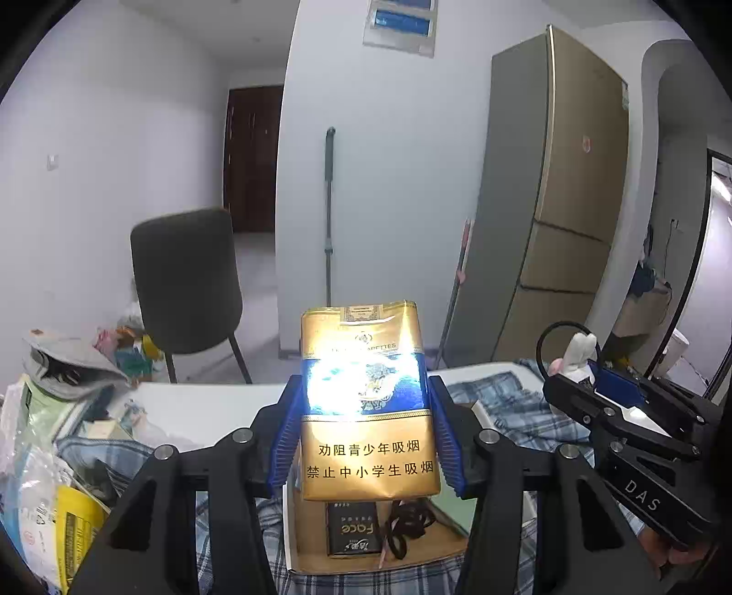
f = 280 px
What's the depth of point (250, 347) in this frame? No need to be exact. 167 centimeters
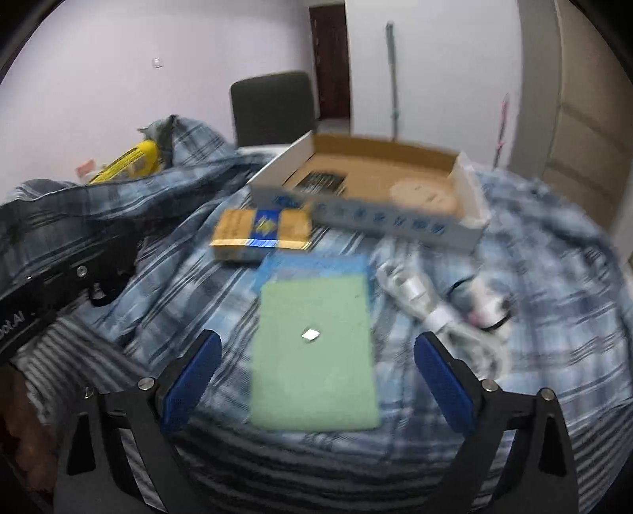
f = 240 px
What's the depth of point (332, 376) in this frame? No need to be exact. 12 centimeters
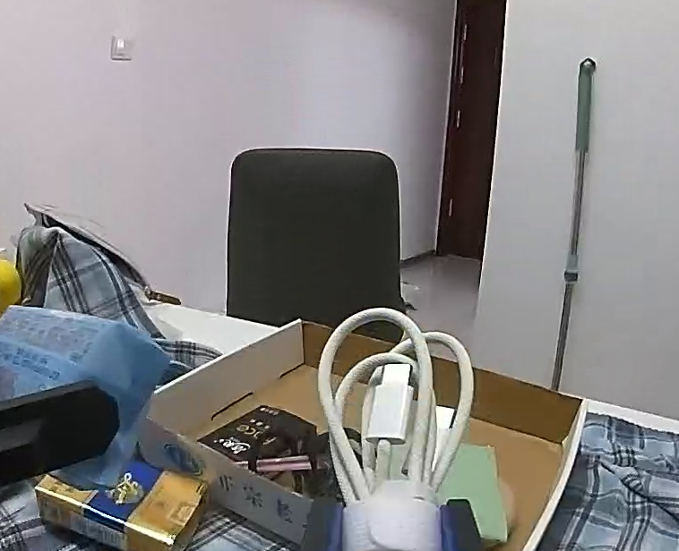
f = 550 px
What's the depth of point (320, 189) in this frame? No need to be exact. 113 centimeters
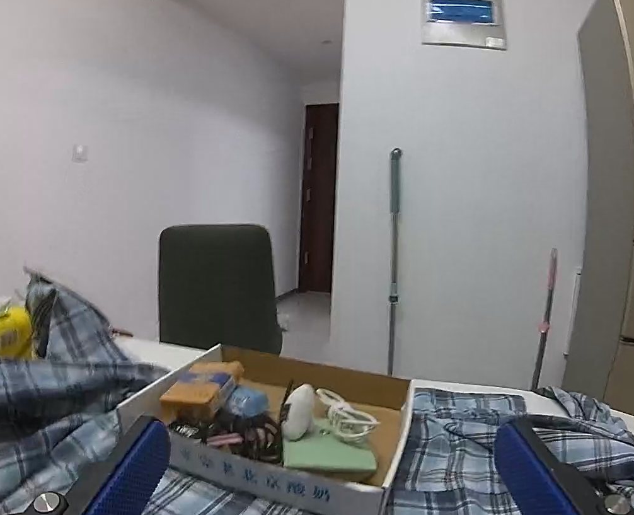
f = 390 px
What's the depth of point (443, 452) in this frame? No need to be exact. 32 centimeters
